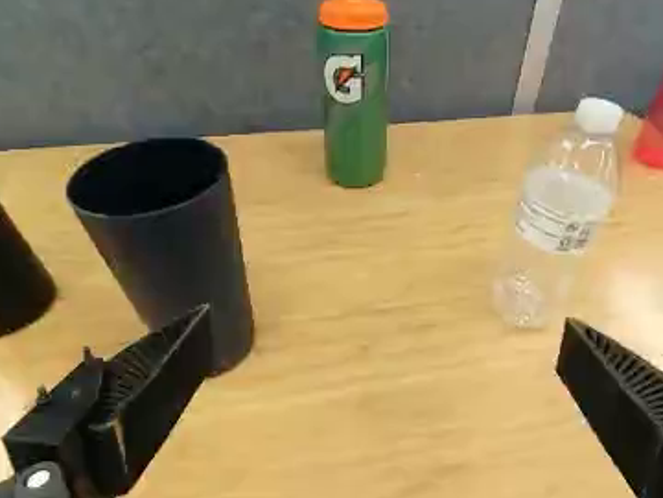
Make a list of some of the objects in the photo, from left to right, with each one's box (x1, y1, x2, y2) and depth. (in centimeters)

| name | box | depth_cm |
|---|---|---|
| black cup | [66, 138, 254, 374] | 23.4 |
| clear plastic bottle | [492, 98, 622, 328] | 30.2 |

